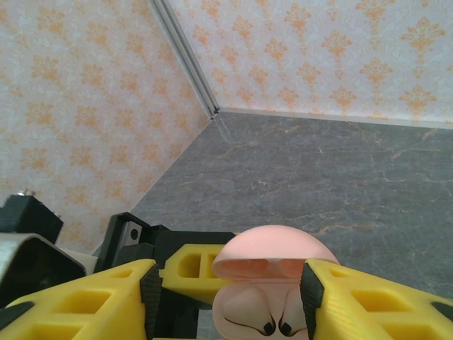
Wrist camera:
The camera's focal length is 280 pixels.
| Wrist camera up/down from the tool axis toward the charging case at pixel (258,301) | down |
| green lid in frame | no |
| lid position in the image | (272,248) |
